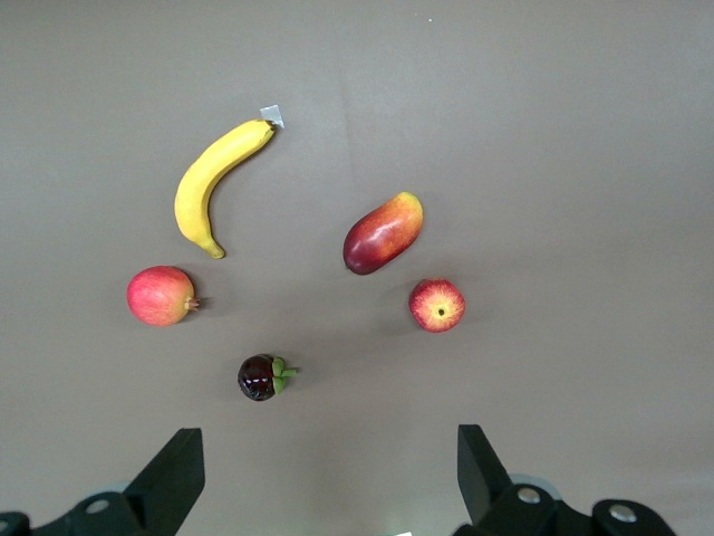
Q: lateral offset of the yellow banana from the end effector's fingertips. Give it in metres. Roughly is fine. Tell me briefly.
Something like 0.17 metres left.
0.57 metres forward along the gripper axis — would that still leave it short of the apple? Return a boolean.
false
Determine the axial distance between the fingertips and the yellow banana. Give it in metres. Roughly is fine. Tell me briefly.
Approx. 0.39 metres.
From the jaws, how far left or right is the apple? Give it in metres. Roughly is fine. Tell me briefly.
0.10 metres right or so.
